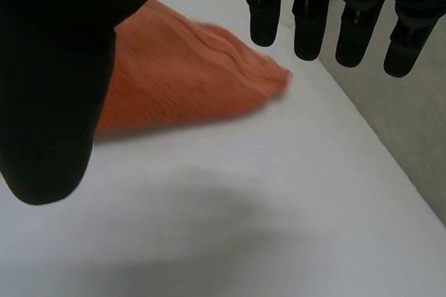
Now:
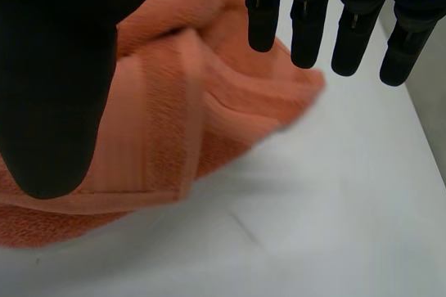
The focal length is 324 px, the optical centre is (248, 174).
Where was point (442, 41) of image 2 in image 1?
[438, 136]
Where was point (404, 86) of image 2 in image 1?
[412, 184]
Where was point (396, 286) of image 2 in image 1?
out of view
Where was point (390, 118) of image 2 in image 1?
[411, 224]
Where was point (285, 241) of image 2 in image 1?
out of view
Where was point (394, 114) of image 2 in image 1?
[413, 218]
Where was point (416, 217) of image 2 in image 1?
out of view
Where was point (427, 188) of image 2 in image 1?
out of view
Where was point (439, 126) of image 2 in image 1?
out of view
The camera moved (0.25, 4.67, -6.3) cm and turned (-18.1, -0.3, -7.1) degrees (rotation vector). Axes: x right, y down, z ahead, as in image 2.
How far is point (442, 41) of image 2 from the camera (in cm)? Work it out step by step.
In image 1: (438, 136)
Lens distortion: small
Corrected for the turn = (438, 136) rotated by (18.1, 0.3, 7.1) degrees = (466, 52)
Disparity in x = 466 − 442 = 24 px
Pixels from centre = 466 − 248 = 218 px
Depth = (focal length × move right − pixels from centre × move ahead) ÷ disparity = (324 × 0.25 − 218 × (-6.3)) ÷ 24 = (81 − (-1373.4)) ÷ 24 = 1454.4 ÷ 24 = 60.6 cm
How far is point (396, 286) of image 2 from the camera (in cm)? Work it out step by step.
In image 1: out of view, so can't triangulate
Estimated depth ≈ 36.2 cm
